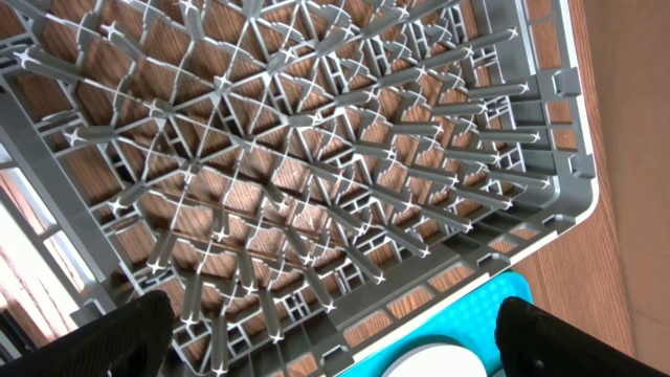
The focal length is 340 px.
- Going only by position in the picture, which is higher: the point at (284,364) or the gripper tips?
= The gripper tips.
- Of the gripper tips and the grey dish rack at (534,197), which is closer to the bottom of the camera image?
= The gripper tips.
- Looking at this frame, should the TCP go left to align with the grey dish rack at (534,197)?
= No.
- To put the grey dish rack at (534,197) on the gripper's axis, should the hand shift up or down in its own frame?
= down
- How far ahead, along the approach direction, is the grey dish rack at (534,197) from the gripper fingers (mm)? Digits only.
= 311
